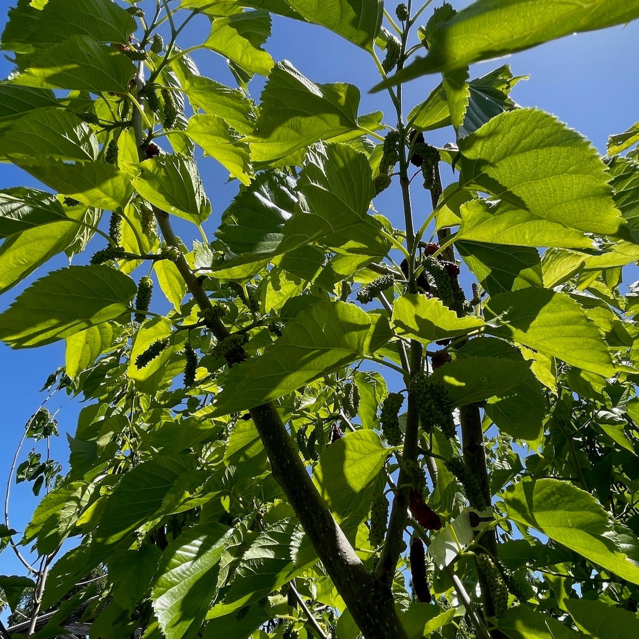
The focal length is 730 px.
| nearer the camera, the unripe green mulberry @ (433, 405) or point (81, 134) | the unripe green mulberry @ (433, 405) |
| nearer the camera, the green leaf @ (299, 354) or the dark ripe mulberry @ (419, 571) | the green leaf |
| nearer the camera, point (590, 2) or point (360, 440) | point (590, 2) |
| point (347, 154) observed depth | 15.3 inches |
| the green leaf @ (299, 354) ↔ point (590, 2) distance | 9.1 inches |
